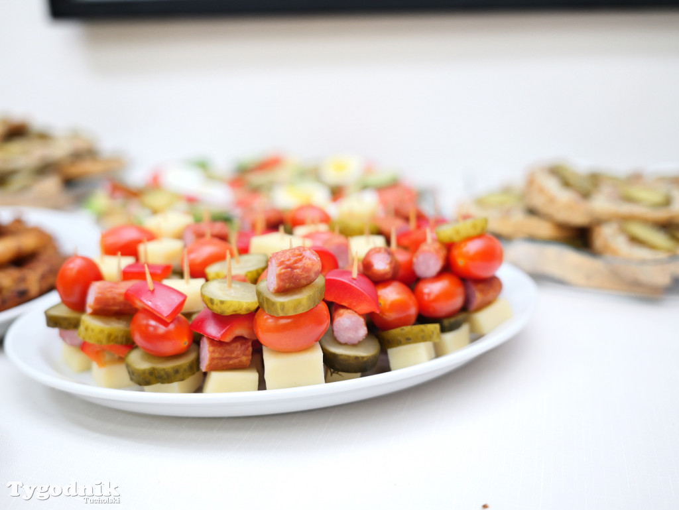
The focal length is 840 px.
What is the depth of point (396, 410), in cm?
38.6
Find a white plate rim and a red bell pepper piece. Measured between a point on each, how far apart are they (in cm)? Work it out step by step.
White plate rim: at (274, 394), depth ≈ 34.7 cm
Red bell pepper piece: at (223, 325), depth ≈ 36.4 cm
Gap across the image ≈ 3.5 cm
Depth gap = 36.4 - 34.7 = 1.7 cm
Straight-line distance = sqrt(gap across the image^2 + depth gap^2) = sqrt(3.5^2 + 1.7^2) = 3.9 cm
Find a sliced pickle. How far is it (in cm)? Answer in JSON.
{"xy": [162, 367], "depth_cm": 36.3}
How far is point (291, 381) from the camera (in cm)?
36.3
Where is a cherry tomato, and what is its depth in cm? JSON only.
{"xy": [292, 329], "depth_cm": 35.6}
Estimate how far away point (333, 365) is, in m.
0.373
